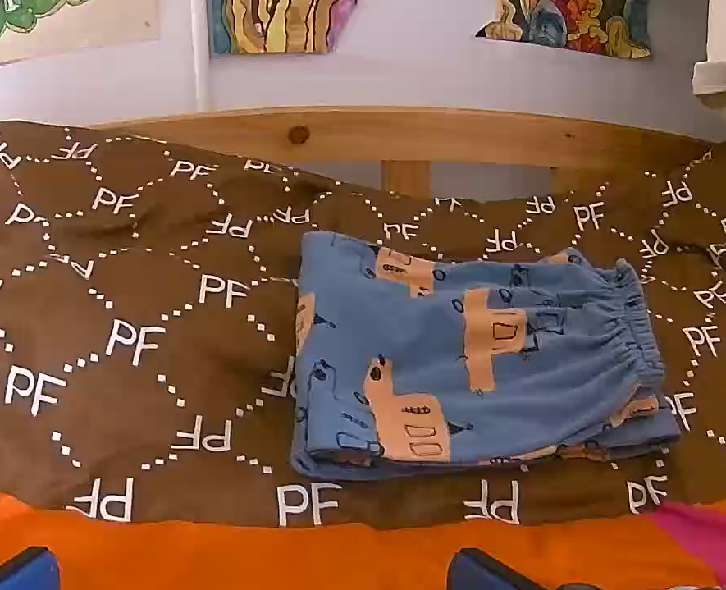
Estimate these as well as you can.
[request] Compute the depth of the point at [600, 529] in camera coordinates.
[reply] About 28.3cm
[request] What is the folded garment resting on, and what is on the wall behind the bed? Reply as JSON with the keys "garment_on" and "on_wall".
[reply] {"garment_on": "brown patterned bed cover", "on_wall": "colourful pictures"}
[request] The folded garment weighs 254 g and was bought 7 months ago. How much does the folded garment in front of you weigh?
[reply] The folded garment weighs 254 g.
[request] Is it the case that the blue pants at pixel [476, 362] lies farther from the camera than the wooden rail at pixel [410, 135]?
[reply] No
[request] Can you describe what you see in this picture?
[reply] A folded piece of blue clothing with an orange and black print lies on a brown cover patterned with white letters, in front of a wooden rail and a pale wall with colourful pictures.
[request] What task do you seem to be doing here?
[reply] Folding clothes on a bed.
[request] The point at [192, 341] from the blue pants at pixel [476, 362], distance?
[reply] About 16.4cm
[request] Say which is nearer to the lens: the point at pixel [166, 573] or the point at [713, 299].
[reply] The point at pixel [166, 573]
